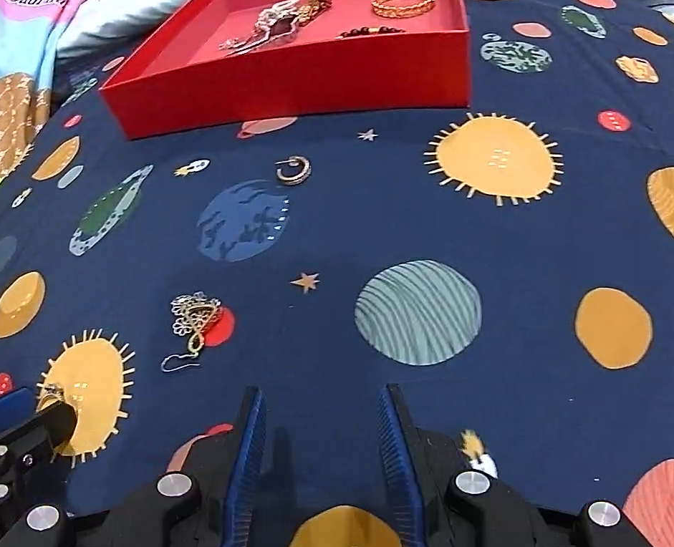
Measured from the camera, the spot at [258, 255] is 21 cm away.
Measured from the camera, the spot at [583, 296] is 16 cm away.
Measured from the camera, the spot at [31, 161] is 34 cm away.
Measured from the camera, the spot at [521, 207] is 19 cm away.
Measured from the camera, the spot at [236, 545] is 7 cm away.
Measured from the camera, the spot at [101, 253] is 23 cm away.
